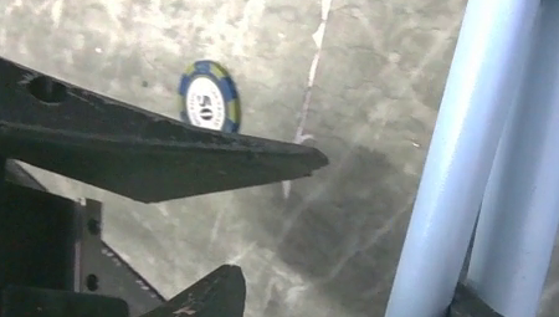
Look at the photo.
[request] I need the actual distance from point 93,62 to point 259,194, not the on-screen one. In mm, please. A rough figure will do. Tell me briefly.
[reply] The 3D distance between point 93,62 and point 259,194 comes to 139 mm.
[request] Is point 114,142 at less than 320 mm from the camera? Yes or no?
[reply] yes
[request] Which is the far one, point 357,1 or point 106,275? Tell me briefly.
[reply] As for point 357,1 and point 106,275, the farther away is point 106,275.
